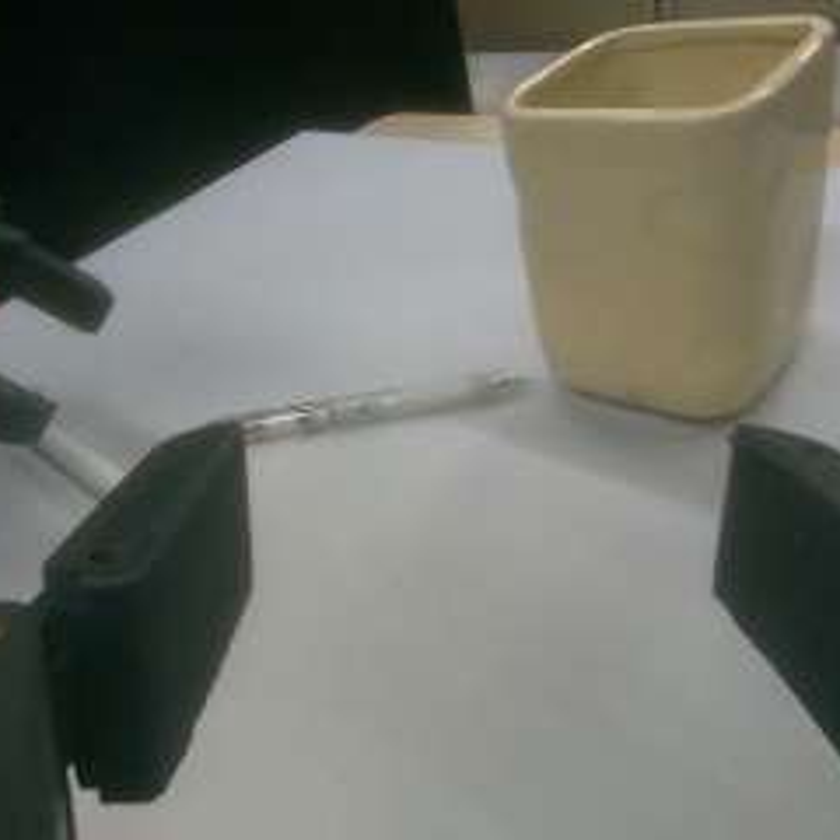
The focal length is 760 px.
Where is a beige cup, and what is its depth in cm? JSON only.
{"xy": [666, 131], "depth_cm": 20.3}
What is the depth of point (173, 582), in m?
0.07
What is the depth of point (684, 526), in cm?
23.8
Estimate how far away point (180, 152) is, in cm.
132.4
